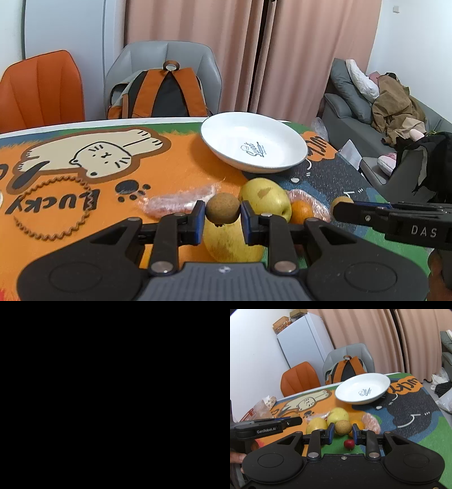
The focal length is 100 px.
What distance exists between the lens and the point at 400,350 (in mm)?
1193

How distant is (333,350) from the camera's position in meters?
0.892

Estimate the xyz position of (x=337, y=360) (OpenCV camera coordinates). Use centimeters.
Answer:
(-5.9, -36.5, 88.2)

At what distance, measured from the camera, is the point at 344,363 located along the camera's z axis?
2.603 ft

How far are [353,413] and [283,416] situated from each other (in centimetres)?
36.7

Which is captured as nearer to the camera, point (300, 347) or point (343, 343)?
point (300, 347)

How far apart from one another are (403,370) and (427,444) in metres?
1.526

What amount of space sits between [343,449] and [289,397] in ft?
2.023

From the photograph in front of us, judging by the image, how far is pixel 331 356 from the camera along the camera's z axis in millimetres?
895

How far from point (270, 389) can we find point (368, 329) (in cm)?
143.8

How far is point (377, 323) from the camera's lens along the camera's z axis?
107.1cm

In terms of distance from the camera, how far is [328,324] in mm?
1193

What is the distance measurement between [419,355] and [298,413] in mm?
1706

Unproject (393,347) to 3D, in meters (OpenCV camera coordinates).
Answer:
(0.709, -0.750, 1.204)

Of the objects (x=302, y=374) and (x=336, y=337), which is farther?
(x=336, y=337)

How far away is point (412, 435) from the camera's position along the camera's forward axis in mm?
181

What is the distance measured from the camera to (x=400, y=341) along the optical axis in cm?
115.6

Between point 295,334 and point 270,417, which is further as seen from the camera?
point 295,334

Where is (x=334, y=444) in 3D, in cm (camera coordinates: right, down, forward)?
(-2.3, 10.8, 24.0)

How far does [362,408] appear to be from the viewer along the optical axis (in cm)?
31.9

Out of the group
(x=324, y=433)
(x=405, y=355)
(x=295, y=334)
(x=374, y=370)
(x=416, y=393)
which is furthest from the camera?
(x=405, y=355)

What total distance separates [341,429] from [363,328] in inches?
58.13

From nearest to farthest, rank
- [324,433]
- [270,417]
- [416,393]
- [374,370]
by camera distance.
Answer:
1. [324,433]
2. [416,393]
3. [270,417]
4. [374,370]
